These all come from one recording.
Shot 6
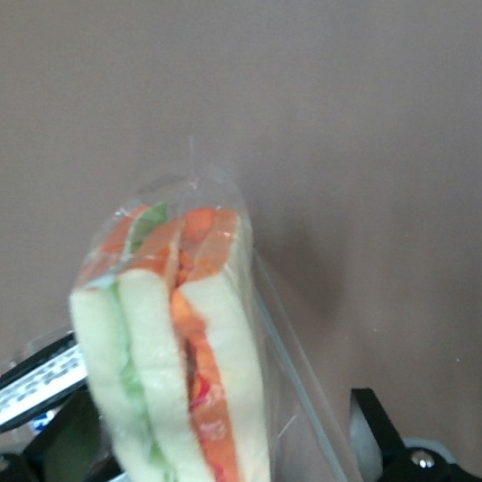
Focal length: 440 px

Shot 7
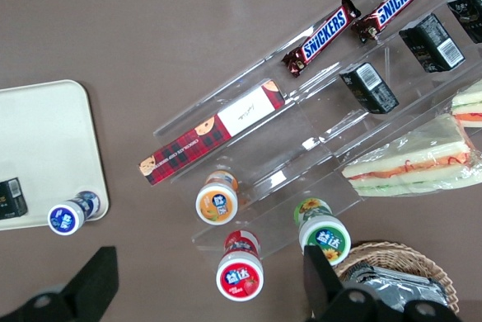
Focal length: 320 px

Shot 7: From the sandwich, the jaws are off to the left as seen in the photo.
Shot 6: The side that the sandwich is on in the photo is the left.
